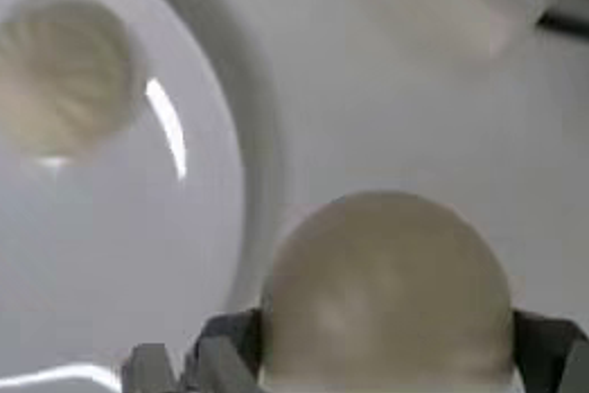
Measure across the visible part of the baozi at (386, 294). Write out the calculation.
Actual size ≈ 7.7 cm
Endpoints: (267, 294), (511, 294)
Size in the image = 511 − 267 = 244 px
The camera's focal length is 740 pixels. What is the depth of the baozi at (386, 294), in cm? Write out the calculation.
Depth = focal length × actual size / size in the image = 740 × 7.7 / 244 = 23.4 cm
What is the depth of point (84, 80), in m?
0.399
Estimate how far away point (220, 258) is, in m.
0.433
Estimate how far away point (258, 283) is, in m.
0.459
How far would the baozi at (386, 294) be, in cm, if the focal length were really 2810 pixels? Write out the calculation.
Depth = focal length × actual size / size in the image = 2810 × 7.7 / 244 = 88.7 cm
